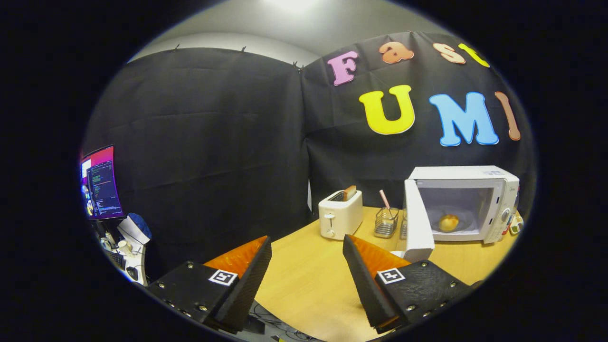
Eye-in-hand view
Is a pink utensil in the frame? Yes
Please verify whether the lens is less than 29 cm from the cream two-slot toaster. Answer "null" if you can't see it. No
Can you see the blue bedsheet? No
